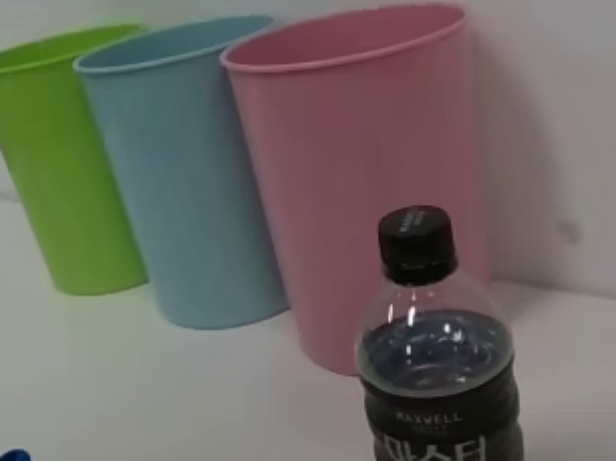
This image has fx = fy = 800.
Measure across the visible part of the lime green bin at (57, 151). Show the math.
True span ≈ 25.2 cm
Edges: (55, 38), (59, 289)
Span in the image = √((59 − 55)² + (289 − 38)²) = 251 px
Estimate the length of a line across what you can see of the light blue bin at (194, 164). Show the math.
True span ≈ 26.0 cm
Edges: (175, 27), (186, 326)
Span in the image = √((186 − 175)² + (326 − 27)²) = 299 px
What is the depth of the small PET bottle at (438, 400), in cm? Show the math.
True span ≈ 6.7 cm
Edges: (365, 409), (519, 392)
Span in the image = √((519 − 365)² + (409 − 392)²) = 155 px
Distance from the camera = focal length × true span ÷ span in the image = 800 × 6.7 ÷ 155 = 34.6 cm
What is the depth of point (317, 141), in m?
0.469
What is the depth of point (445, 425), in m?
0.325
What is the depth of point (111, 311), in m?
0.709
